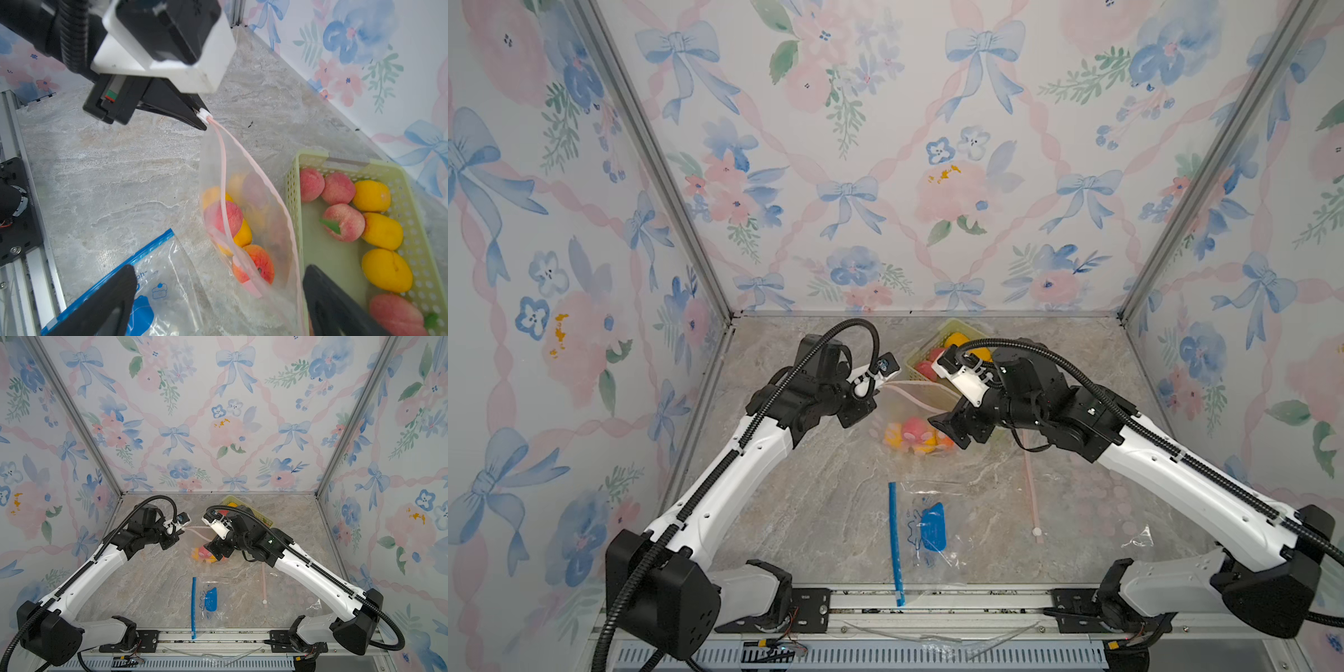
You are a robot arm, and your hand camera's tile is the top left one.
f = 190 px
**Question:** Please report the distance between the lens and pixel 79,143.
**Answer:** approximately 0.428m

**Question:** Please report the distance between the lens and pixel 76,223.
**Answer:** approximately 0.358m

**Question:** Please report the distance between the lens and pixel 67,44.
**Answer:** approximately 0.117m

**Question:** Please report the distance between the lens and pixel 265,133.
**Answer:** approximately 0.479m

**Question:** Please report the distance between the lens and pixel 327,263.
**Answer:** approximately 0.363m

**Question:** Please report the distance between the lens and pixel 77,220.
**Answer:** approximately 0.361m

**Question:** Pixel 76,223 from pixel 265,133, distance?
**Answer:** approximately 0.445m

